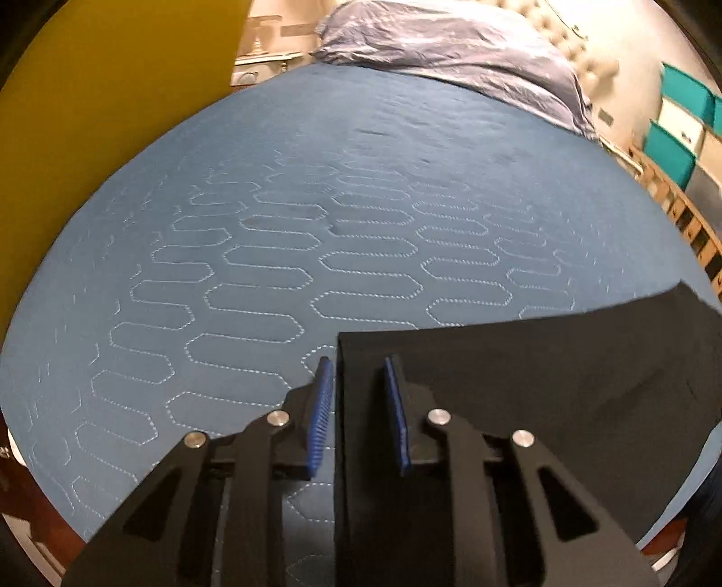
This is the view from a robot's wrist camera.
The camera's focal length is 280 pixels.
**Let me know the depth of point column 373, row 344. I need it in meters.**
0.136

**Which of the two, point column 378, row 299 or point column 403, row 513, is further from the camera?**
point column 378, row 299

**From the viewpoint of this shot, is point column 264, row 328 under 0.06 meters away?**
No.

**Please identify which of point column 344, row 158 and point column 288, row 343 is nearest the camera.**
point column 288, row 343

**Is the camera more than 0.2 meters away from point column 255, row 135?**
Yes.

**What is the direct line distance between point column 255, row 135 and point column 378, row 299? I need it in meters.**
0.289

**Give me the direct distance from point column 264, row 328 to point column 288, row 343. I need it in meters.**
0.016

